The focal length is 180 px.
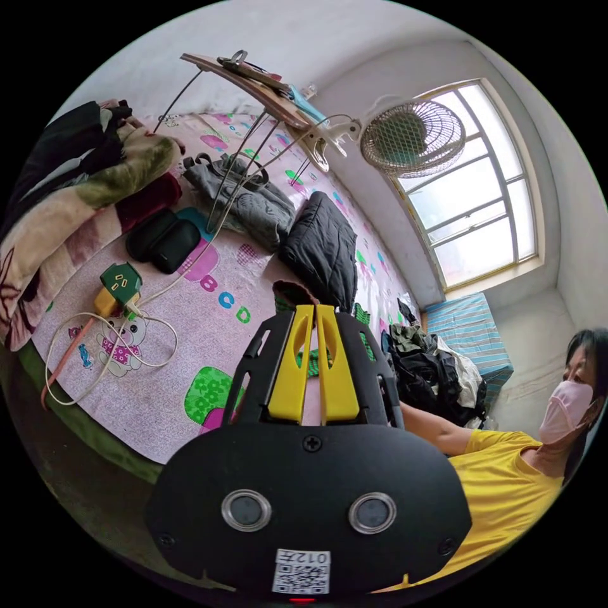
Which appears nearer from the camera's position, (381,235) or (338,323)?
(338,323)

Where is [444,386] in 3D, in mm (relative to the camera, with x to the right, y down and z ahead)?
(920, 517, 915)

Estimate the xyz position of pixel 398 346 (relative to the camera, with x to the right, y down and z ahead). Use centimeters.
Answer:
(61.9, 25.4, 110.6)

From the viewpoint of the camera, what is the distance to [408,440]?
44 mm

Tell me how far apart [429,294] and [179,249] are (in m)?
2.77

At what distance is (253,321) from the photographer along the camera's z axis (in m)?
0.48

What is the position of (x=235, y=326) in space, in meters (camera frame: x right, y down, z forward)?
(-0.183, 0.044, 0.437)

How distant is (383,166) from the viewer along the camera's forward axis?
326mm

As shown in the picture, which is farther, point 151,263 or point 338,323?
point 151,263

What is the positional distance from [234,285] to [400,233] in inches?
78.52

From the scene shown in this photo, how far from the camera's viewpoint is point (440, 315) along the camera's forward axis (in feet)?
6.85

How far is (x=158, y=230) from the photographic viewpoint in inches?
12.27

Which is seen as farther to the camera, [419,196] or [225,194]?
[419,196]

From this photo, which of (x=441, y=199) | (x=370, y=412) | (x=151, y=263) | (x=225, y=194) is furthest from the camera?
(x=441, y=199)

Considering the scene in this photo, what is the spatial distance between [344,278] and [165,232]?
0.62 metres

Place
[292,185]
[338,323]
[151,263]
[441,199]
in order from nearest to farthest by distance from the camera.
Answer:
[338,323], [151,263], [292,185], [441,199]

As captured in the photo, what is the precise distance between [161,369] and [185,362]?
56 mm

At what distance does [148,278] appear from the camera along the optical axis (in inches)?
12.17

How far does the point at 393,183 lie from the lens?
1.48 metres

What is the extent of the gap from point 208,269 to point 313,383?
45.2 cm

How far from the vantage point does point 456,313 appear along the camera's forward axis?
188.3 cm

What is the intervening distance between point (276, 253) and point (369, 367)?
60.1cm

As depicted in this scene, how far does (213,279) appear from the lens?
430 mm
